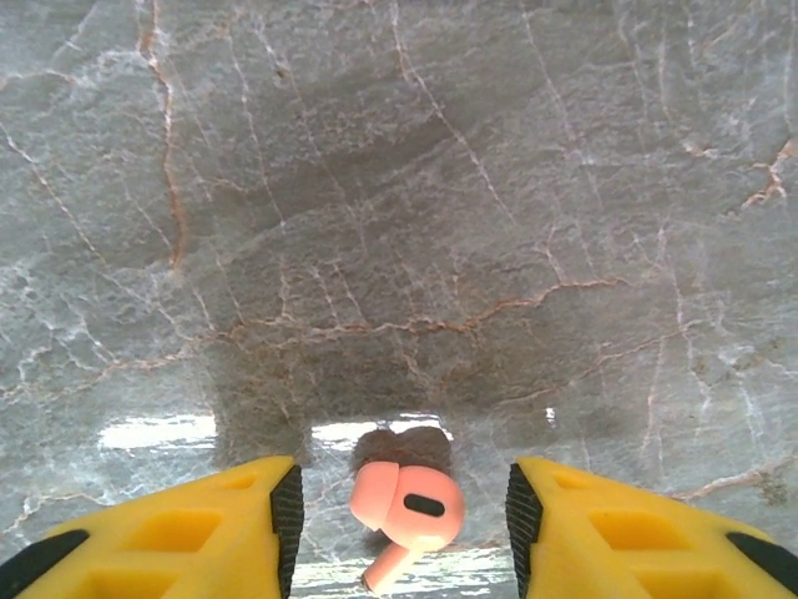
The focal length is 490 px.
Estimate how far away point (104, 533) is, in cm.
6.3
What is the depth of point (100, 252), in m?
0.085
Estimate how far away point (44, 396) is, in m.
0.092
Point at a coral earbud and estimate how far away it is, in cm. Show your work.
Pixel: (414, 504)
Edges: (372, 528), (464, 512)
Span in pixels = √((464 − 372)² + (528 − 512)²) = 93 px
True span ≈ 1.8 cm
Distance = focal length × true span ÷ span in pixels = 490 × 1.8 ÷ 93 = 9.5 cm
